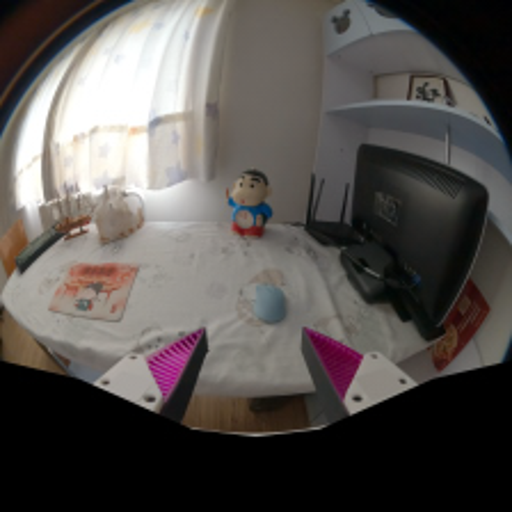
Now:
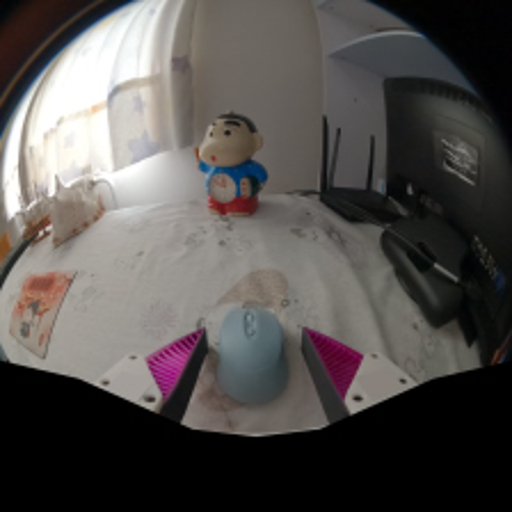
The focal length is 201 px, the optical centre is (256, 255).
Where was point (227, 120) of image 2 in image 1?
[252, 176]
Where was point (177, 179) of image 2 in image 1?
[198, 202]
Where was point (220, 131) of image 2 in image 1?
[247, 184]
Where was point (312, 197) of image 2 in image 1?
[299, 227]
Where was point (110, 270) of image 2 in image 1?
[173, 264]
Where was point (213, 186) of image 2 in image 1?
[238, 217]
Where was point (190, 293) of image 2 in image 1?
[233, 278]
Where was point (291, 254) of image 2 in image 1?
[285, 262]
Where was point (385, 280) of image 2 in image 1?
[339, 278]
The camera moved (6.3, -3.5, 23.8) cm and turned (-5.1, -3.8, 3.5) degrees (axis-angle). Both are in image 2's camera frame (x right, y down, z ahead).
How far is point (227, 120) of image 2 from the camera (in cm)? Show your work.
Match in image 1: (252, 176)
Lens distortion: too large to triangulate
Depth by eye ≈ 30.4 cm
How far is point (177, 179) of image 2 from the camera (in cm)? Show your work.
Match in image 1: (198, 202)
Lens distortion: too large to triangulate
Depth by eye ≈ 67.4 cm
